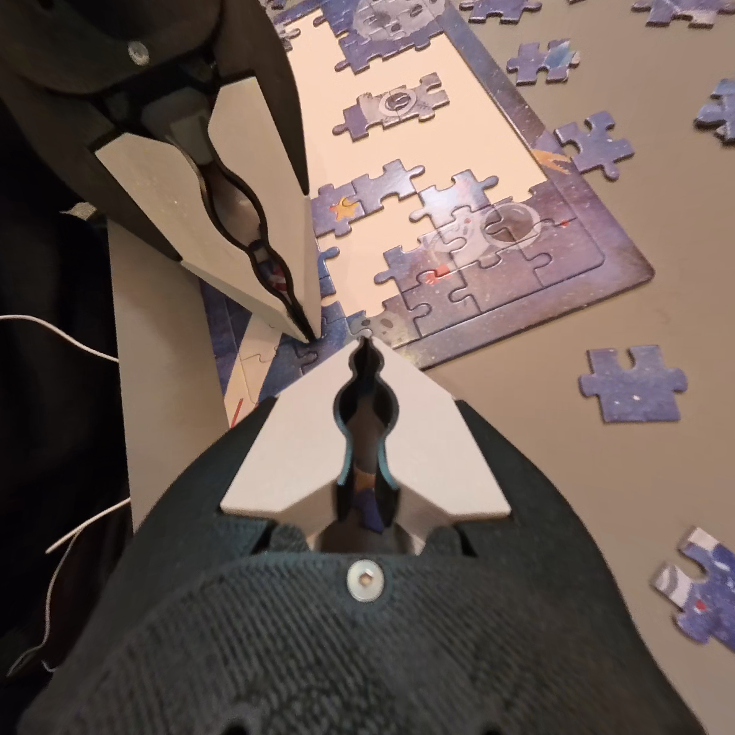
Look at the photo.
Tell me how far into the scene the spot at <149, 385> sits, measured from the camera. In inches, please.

Roughly 7.0 in.

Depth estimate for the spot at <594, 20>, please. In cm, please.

Depth: 18.1 cm.

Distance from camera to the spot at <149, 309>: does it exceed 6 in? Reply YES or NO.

YES

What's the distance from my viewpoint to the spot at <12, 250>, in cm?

It's about 21.1 cm away.

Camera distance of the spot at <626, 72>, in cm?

Maybe 16.9 cm.

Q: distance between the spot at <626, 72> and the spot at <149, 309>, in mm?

Approximately 305 mm.

